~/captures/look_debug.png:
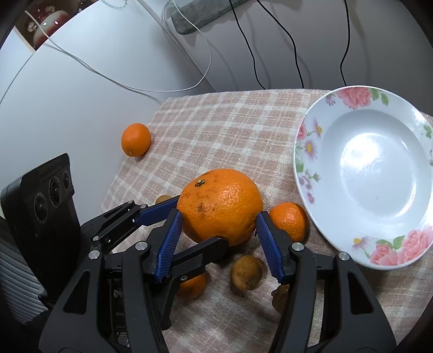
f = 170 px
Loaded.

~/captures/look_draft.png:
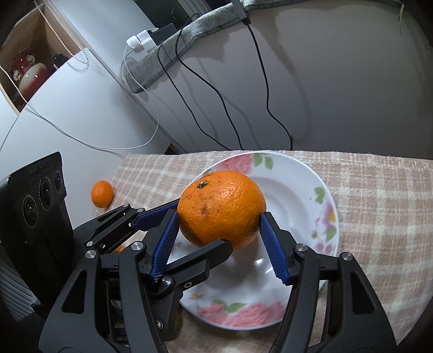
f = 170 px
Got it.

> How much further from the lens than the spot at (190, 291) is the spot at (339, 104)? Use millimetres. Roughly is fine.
127 mm
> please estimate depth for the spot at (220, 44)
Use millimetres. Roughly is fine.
255 mm
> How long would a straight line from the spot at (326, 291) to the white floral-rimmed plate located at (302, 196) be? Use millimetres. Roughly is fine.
95 mm
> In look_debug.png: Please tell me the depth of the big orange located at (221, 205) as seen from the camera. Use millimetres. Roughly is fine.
109 mm
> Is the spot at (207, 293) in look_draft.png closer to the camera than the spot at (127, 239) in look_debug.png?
Yes
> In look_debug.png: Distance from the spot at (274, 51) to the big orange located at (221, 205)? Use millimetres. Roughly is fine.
391 mm
